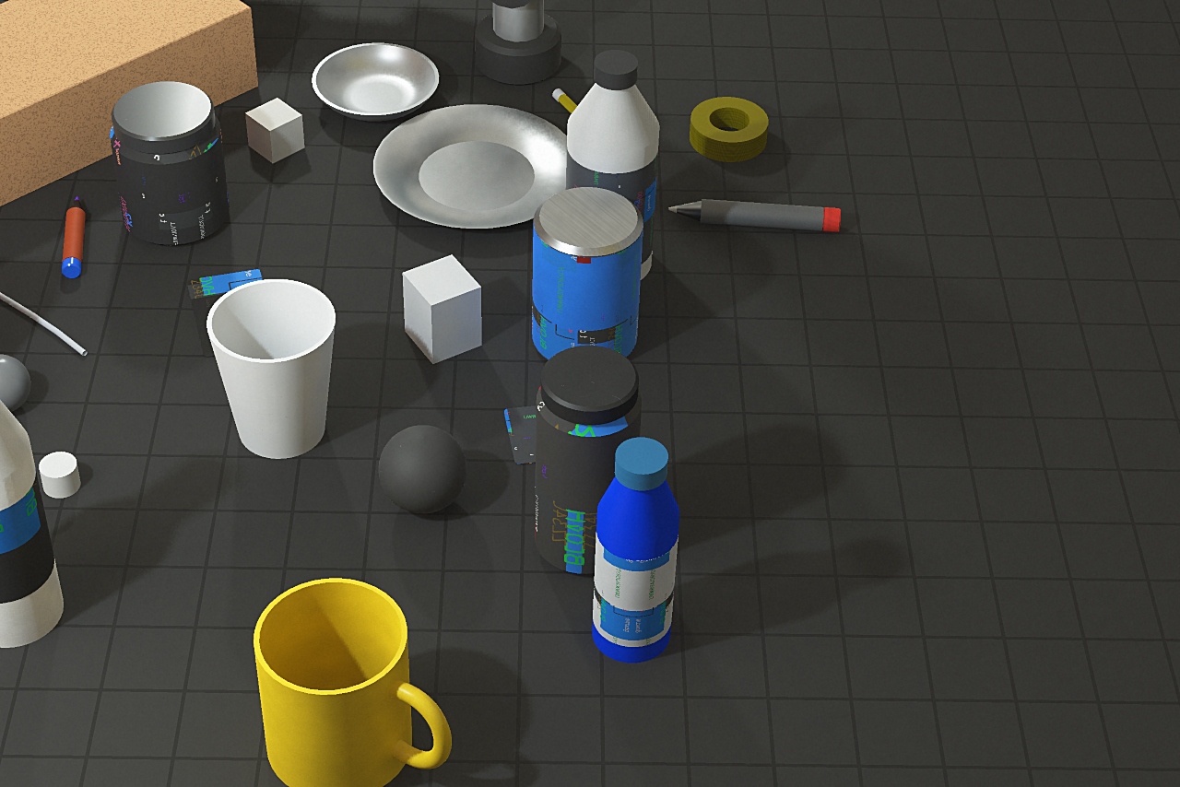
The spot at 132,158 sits 5.0 feet from the camera.
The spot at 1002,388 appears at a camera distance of 4.9 feet.
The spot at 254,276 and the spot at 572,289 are 0.9 feet apart.
